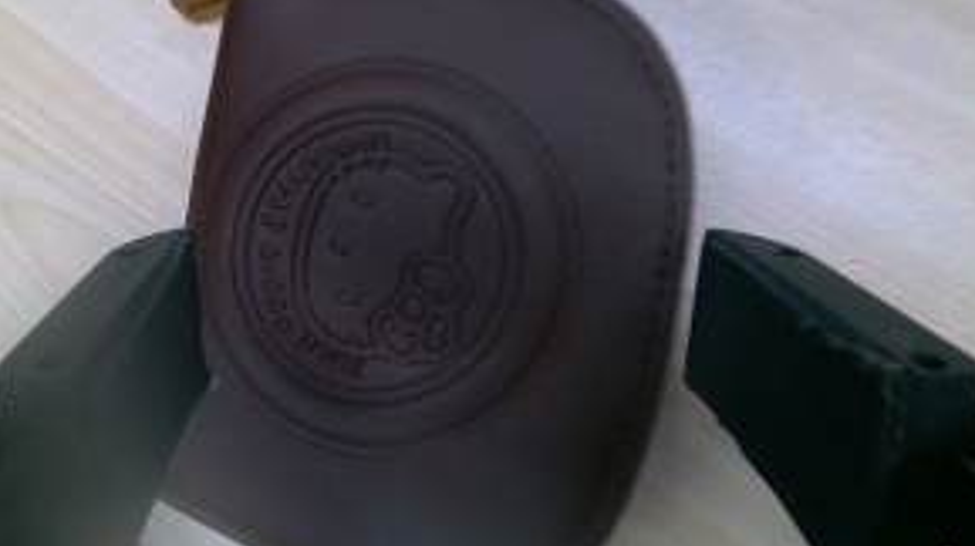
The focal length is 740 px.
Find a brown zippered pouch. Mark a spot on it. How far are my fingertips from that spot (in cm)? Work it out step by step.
Where the fingertips would meet: pixel (438, 271), depth ≈ 11.2 cm
Brown zippered pouch: pixel (436, 217), depth ≈ 11.7 cm
Ahead = object depth - fingertip depth = 11.7 - 11.2 = 0.5 cm
Right of the fingertips ≈ 0.0 cm
Down from the fingertips ≈ -0.8 cm
Straight-line distance = √(ahead² + right² + down²) = √(0.5² + 0.0² + (-0.8)²) = 0.9 cm
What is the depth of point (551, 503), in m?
0.111
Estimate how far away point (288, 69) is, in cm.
12.5
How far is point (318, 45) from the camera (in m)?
0.124
